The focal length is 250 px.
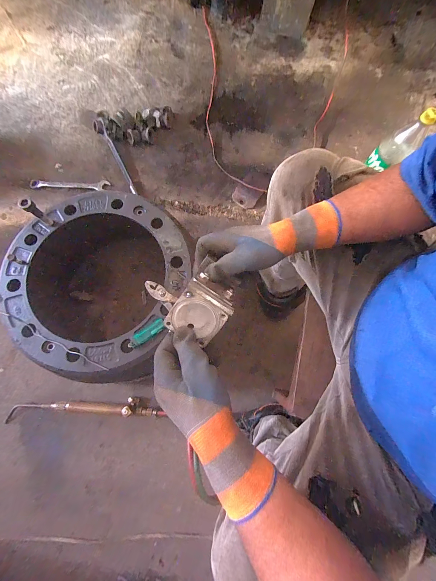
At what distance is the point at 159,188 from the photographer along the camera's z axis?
859 millimetres

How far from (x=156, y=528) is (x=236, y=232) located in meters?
0.751

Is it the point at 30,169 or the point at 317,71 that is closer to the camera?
the point at 30,169

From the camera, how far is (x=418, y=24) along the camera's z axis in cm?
107.7

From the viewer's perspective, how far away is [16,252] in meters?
0.516

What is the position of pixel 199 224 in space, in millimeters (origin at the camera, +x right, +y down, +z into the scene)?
(-63, -220, 831)

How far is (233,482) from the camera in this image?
225 mm

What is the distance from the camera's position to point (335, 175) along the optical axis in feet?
1.146

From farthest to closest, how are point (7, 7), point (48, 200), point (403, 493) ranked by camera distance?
point (7, 7) → point (48, 200) → point (403, 493)

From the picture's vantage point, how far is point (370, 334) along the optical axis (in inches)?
11.80

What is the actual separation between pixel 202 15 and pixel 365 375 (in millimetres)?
1539

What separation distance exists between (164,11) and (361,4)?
0.802 metres

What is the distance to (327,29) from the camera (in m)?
1.080

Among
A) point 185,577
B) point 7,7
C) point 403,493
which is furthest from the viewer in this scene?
point 7,7

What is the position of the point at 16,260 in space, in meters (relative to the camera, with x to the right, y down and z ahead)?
(-0.414, -0.062, 0.512)

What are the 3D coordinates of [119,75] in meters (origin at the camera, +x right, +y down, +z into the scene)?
(-0.388, -0.846, 0.983)

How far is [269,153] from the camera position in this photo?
927 millimetres

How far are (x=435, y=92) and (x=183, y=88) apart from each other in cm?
101.5

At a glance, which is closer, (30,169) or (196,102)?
(30,169)

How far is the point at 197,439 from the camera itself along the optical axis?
0.243 m

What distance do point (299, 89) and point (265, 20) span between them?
350 millimetres

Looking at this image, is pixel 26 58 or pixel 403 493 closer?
pixel 403 493

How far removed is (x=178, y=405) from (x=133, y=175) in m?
0.834
